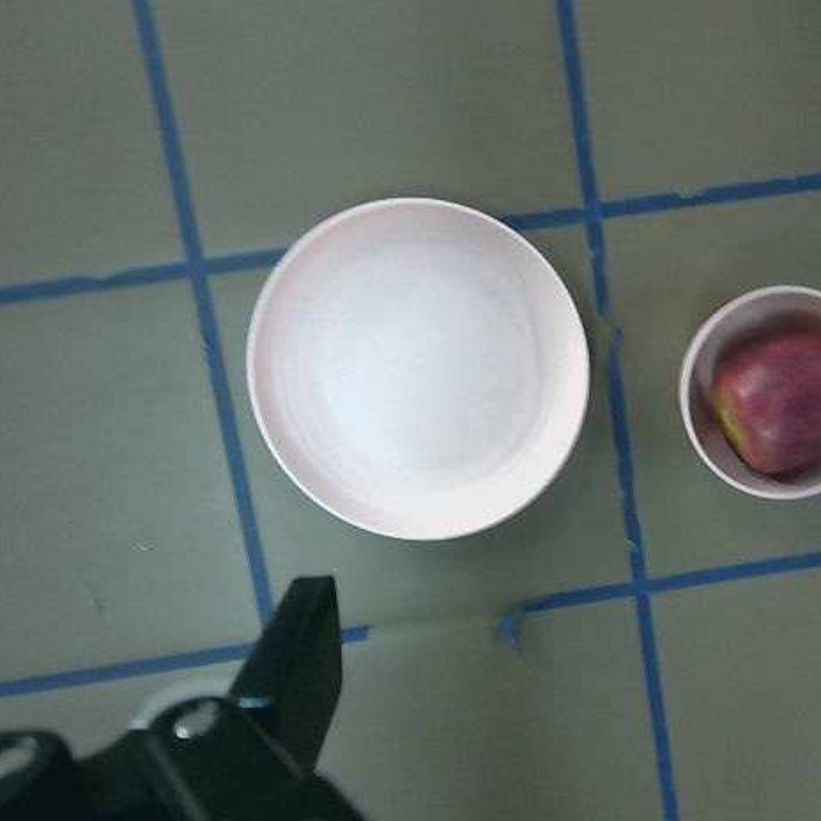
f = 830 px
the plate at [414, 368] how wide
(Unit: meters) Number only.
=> 0.197
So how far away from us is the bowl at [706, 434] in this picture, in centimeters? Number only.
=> 48.5
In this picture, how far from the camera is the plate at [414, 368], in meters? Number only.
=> 0.499
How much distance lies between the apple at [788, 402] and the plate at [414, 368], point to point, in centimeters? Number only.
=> 21.6
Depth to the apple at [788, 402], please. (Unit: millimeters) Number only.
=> 451
